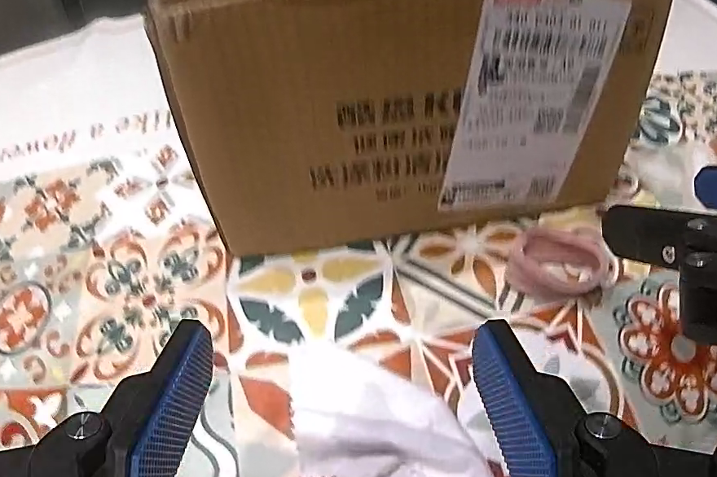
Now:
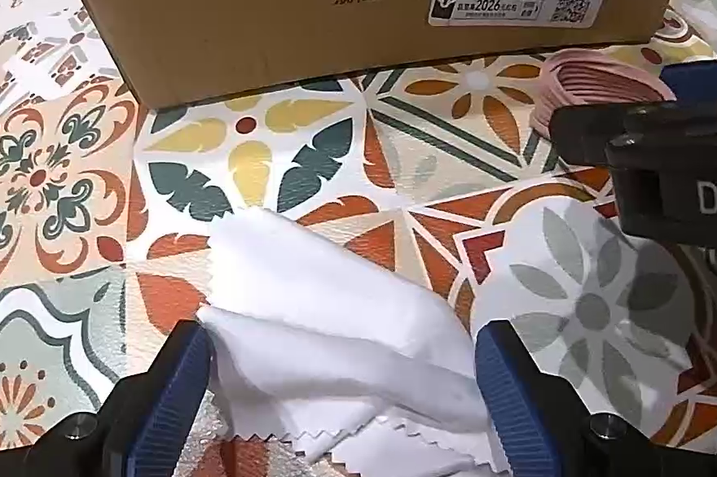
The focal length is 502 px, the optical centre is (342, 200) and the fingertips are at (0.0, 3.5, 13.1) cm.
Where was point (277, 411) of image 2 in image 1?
[337, 463]
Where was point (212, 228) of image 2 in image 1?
[290, 349]
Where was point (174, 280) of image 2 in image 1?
[266, 382]
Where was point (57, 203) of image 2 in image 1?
[168, 322]
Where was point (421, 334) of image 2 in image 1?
[428, 416]
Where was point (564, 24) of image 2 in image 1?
[534, 200]
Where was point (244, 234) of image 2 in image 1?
[314, 355]
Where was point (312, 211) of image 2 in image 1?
[357, 340]
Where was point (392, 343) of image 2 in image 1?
[410, 422]
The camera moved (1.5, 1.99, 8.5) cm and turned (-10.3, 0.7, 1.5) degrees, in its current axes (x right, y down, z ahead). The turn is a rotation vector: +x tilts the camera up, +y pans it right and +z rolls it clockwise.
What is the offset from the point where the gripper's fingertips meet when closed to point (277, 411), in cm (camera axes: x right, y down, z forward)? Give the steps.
Match in image 1: (337, 463)
Lens distortion: too large to triangulate
Depth by eye ≈ 11.5 cm
Right of the camera ≈ -1.6 cm
Down from the camera ≈ 5.2 cm
From the fingertips = (right, down, depth) − fingertips = (-1.6, 5.2, 11.5) − (0.0, 3.5, 13.1) = (-1.6, 1.7, -1.6) cm
If I closed now, would that point be between the fingertips? maybe
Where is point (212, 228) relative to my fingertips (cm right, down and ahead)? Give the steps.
Match in image 1: (290, 349)
Lens distortion: small
Without the rotation = (290, 349) rotated by (10.3, -0.7, -1.5) degrees = (288, 256)
Shift in x = 288 − 212 = 76 px
Pixels from centre = 288 − 342 = -54 px
Depth = (focal length × move right − pixels from centre × move ahead) / shift = (502 × 1.5 − (-54) × 8.5) / 76 = (753 − (-459)) / 76 = 1212 / 76 = 15.9 cm
Right of the camera = (x − centre x) × depth / focal length = (212 − 342) × 15.9 / 502 = -4.1 cm
Down from the camera = (y − centre y) × depth / focal length = (228 − 200) × 15.9 / 502 = 0.9 cm
From the fingertips = (right, down, depth) − fingertips = (-4.1, 0.9, 15.9) − (0.0, 3.5, 13.1) = (-4.1, -2.6, 2.8) cm
If I closed now, would that point be between the fingertips? no
